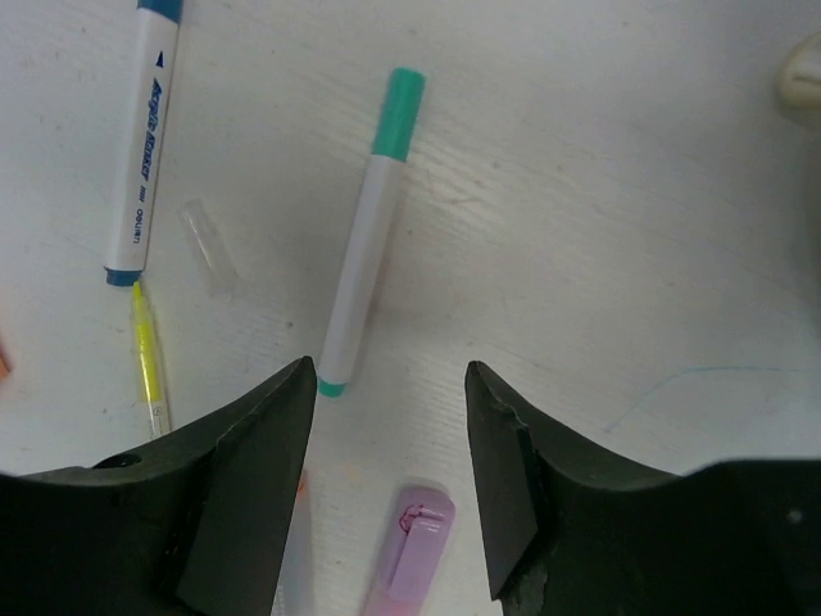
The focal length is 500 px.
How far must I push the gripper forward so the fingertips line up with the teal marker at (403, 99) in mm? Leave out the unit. 87
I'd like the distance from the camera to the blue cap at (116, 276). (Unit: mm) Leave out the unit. 178
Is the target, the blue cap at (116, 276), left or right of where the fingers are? left
